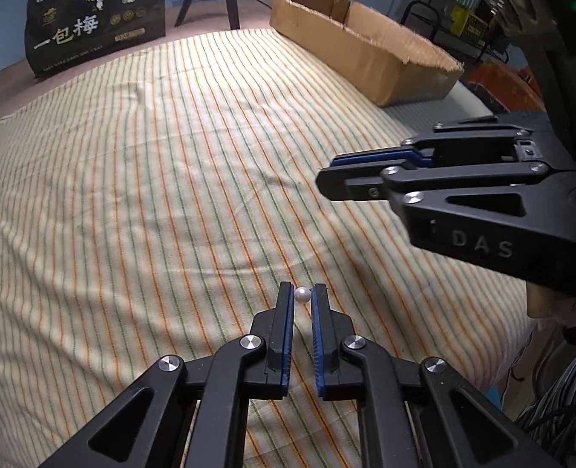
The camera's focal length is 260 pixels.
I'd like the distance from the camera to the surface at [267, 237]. Somewhere near 15.5 cm.
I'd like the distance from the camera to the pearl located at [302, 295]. Somewhere near 13.1 cm.
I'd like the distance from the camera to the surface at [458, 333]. Somewhere near 14.2 cm.
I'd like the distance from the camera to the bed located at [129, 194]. Somewhere near 15.2 cm.
